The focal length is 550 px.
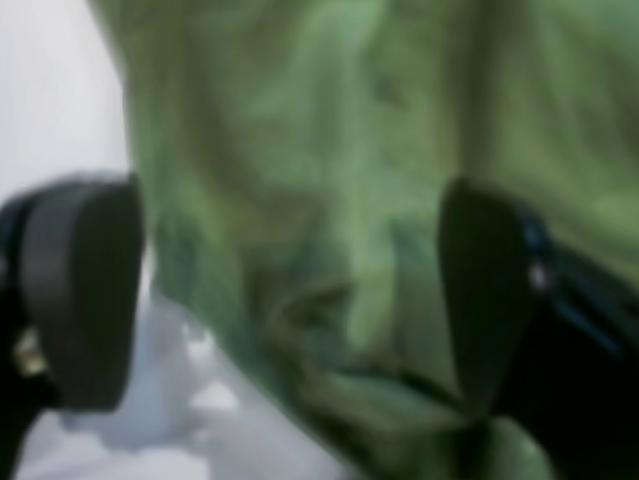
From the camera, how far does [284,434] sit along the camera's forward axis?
22.3 centimetres

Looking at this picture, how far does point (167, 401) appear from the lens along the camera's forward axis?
221 millimetres

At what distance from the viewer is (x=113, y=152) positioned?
21.1 centimetres

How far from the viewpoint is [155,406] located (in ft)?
0.725

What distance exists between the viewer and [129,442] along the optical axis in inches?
8.78

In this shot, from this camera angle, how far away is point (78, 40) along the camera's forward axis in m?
0.207

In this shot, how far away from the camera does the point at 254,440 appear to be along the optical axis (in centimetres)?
22.3

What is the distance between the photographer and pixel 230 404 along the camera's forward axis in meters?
0.221
